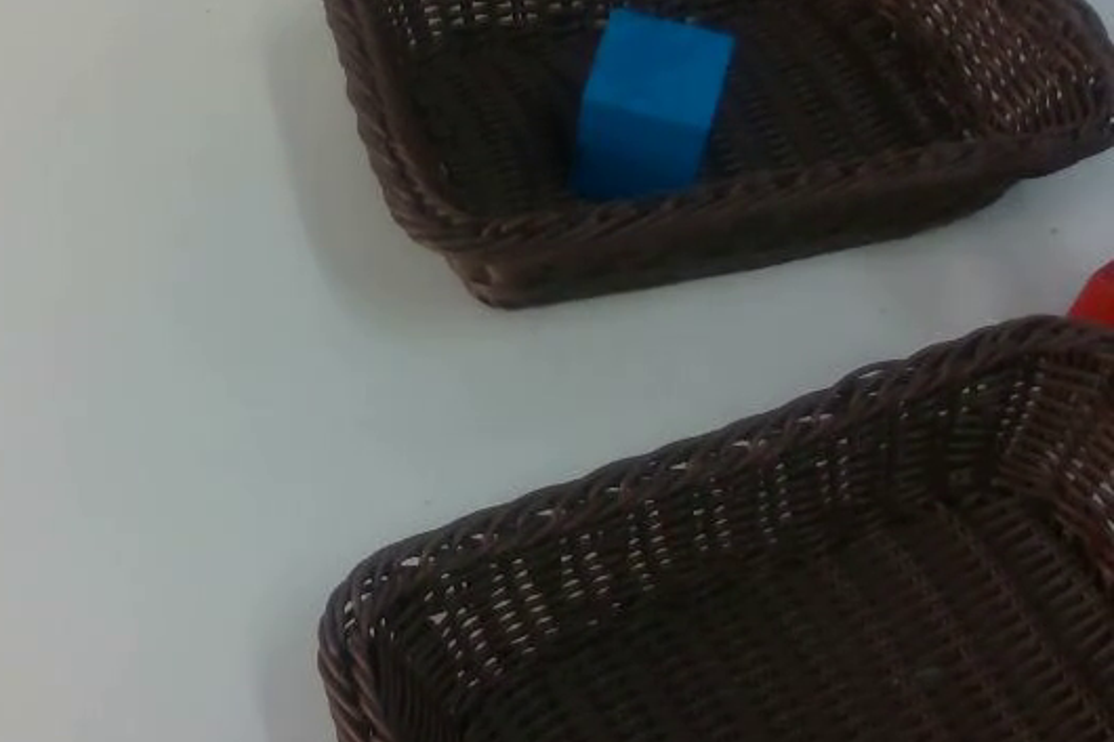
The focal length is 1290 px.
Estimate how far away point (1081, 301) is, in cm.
49.4
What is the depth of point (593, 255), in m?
0.481
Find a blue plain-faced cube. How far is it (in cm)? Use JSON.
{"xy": [658, 72], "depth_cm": 49.3}
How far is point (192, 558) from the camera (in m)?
0.459
